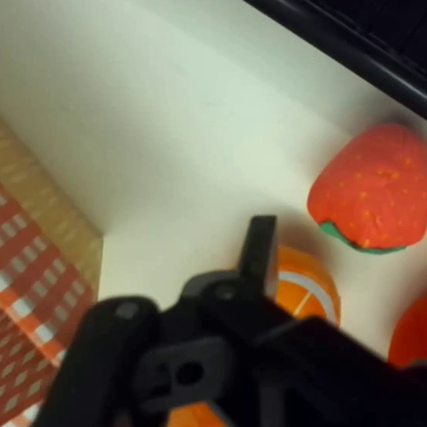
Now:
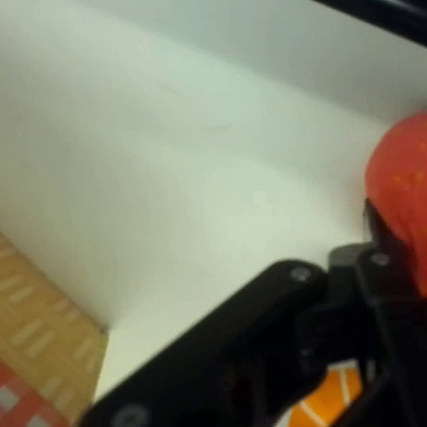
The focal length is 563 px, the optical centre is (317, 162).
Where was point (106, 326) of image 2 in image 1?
[101, 232]
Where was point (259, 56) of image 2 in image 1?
[250, 59]
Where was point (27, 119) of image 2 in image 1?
[68, 73]
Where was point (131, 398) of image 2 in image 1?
on the gripper
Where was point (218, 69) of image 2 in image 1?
[219, 62]
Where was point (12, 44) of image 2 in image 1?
[67, 16]
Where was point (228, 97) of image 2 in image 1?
[223, 83]
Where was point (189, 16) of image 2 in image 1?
[204, 21]
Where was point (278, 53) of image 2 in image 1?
[264, 59]
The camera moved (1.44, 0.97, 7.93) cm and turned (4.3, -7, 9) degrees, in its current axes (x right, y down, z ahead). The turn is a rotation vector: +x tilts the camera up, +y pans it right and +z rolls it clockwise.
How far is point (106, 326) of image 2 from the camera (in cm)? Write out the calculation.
Same point in image 1: (101, 232)
Lens distortion: small
Without the rotation = (101, 232) rotated by (-4.3, 7, -9) degrees = (190, 299)
Shift in x = 190 - 106 = 84 px
Pixels from centre = 190 - 317 = -127 px
Depth = (focal length * move right - pixels from centre * move ahead) / shift = (563 * 1.44 - (-127) * 7.93) / 84 = (810.72 - (-1007.11)) / 84 = 1817.83 / 84 = 21.6 cm
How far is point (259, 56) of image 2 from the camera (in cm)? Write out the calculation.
Same point in image 1: (250, 59)
Lens distortion: small
Without the rotation = (250, 59) rotated by (-4.3, 7, -9) degrees = (307, 109)
Shift in y = 109 - 56 = 53 px
Pixels from centre = 109 - 162 = -53 px
Depth = (focal length * move down - pixels from centre * move ahead) / shift = (563 * 0.97 - (-53) * 7.93) / 53 = (546.11 - (-420.29)) / 53 = 966.4 / 53 = 18.2 cm
